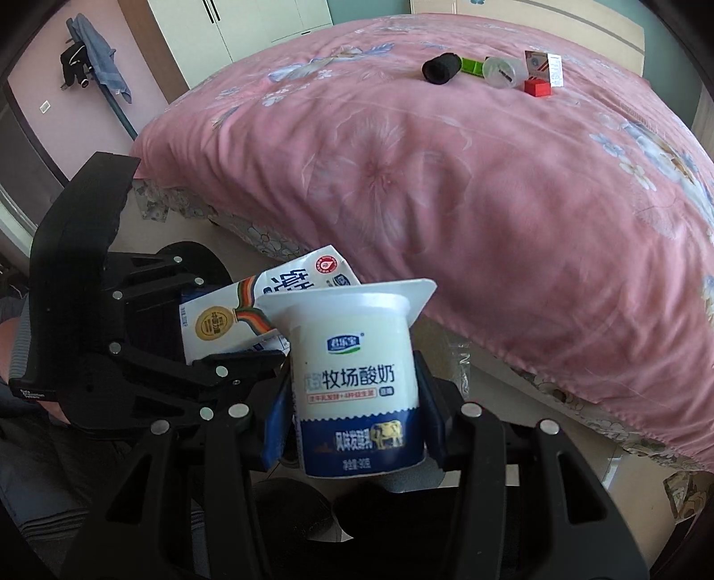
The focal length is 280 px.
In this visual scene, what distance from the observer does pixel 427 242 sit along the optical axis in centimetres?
21.1

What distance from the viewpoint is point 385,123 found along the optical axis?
0.659ft

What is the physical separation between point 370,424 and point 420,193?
17.2 centimetres

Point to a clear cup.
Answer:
(504,72)

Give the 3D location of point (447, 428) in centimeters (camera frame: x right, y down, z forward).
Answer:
(2.7, 3.9, 6.9)

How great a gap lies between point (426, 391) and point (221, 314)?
0.13 meters

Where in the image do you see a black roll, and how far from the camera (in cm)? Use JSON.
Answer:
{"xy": [441, 68], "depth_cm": 21.1}

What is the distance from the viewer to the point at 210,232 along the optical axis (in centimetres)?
103.6

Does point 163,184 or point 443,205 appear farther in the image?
point 163,184

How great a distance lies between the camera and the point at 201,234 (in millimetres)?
1045

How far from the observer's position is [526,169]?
0.499 ft

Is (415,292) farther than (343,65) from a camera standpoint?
No

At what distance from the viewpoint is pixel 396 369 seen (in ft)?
0.28

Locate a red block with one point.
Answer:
(537, 87)

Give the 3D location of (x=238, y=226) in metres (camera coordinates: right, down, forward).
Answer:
(-0.207, -0.118, 0.449)

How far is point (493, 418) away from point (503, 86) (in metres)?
0.36

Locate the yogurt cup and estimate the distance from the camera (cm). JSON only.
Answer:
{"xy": [355, 384], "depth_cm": 8.0}

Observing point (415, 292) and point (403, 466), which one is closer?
point (403, 466)

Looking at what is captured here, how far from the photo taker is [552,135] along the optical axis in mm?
159

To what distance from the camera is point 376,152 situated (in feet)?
0.67

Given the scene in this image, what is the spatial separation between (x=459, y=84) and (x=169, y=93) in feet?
7.93
